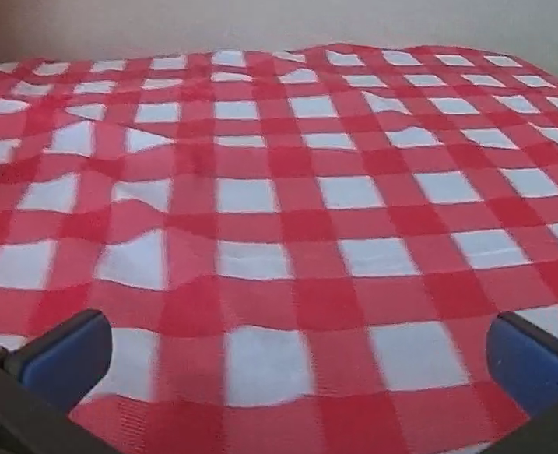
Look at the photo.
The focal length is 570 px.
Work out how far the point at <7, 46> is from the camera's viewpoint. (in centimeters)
about 51.1 centimeters
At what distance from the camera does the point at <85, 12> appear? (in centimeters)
about 50.7 centimeters
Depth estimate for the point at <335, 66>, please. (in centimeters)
about 49.1 centimeters
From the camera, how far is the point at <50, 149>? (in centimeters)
about 33.9 centimeters
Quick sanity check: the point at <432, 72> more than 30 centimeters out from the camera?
yes
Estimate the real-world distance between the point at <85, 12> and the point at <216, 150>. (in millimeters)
about 276 millimeters
